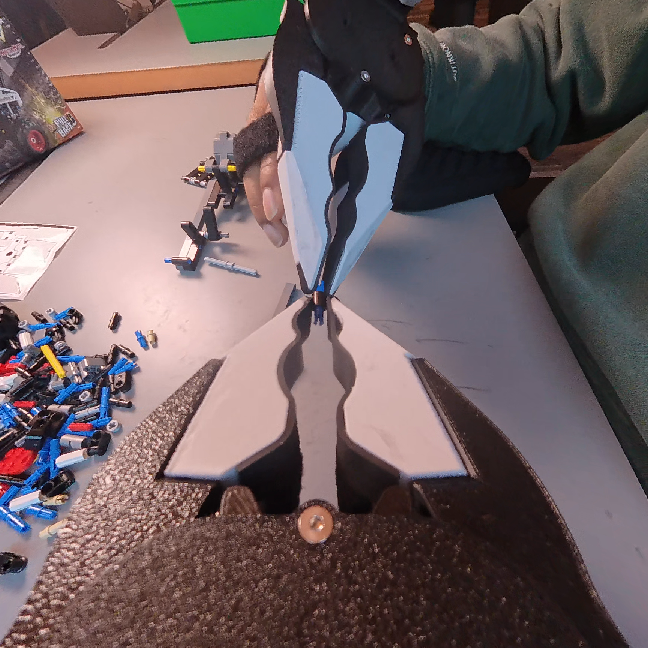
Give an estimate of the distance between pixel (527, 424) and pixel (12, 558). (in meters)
Estimated: 0.303 meters.

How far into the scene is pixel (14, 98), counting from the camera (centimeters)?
Depth: 40.4 centimeters.

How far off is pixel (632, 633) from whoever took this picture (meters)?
I'd say 0.131 meters.

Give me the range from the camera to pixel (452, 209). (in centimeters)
It's roughly 31.1 centimeters from the lens.

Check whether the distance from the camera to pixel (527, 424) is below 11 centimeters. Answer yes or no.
No.

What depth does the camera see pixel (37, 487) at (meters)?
Around 0.184 meters.

